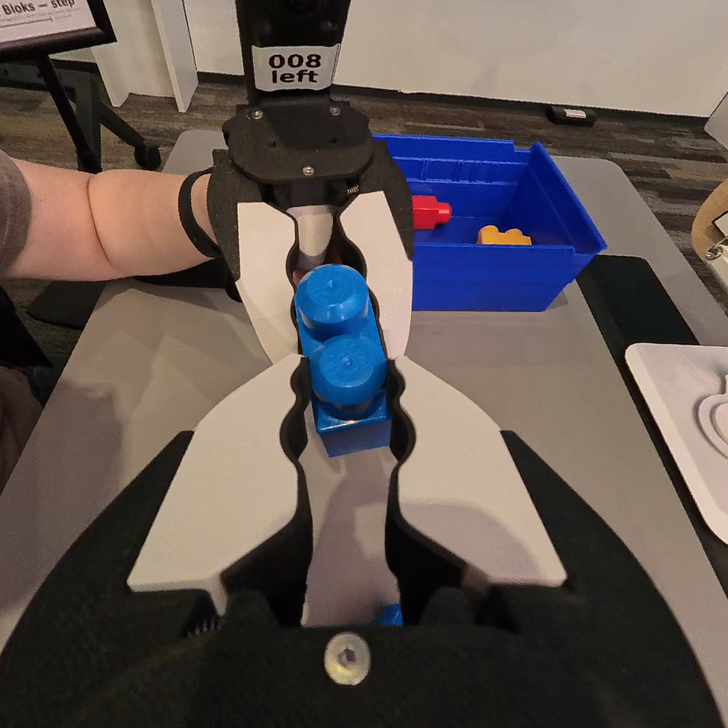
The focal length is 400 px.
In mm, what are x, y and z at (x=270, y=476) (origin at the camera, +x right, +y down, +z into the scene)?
(-19, 24, 81)

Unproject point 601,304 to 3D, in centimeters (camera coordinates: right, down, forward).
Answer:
(29.6, -7.2, 50.6)

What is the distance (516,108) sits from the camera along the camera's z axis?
2721 mm

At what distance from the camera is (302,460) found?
34.5 centimetres

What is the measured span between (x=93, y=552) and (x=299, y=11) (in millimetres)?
194

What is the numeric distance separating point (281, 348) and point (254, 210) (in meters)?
0.069

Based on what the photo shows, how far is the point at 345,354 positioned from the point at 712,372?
0.504m

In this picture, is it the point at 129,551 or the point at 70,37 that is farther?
the point at 70,37

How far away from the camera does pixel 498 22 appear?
2355 mm

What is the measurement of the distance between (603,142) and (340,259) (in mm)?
3060

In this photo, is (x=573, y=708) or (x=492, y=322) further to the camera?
(x=492, y=322)

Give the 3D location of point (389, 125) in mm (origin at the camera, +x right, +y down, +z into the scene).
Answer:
(146, -1389, 2400)

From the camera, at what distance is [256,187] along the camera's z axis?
194 millimetres

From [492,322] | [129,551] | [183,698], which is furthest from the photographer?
[492,322]

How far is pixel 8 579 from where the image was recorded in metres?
0.269

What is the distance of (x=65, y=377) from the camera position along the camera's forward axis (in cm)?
37.2

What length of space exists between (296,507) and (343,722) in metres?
0.035

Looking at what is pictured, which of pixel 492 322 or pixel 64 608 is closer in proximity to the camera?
pixel 64 608

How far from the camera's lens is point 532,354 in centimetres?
44.5

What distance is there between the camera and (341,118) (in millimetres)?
210

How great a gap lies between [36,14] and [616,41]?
299.9 cm

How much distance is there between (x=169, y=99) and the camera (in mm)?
2350

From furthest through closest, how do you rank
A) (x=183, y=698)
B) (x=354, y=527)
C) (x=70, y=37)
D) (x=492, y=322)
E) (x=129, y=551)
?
(x=70, y=37), (x=492, y=322), (x=354, y=527), (x=129, y=551), (x=183, y=698)
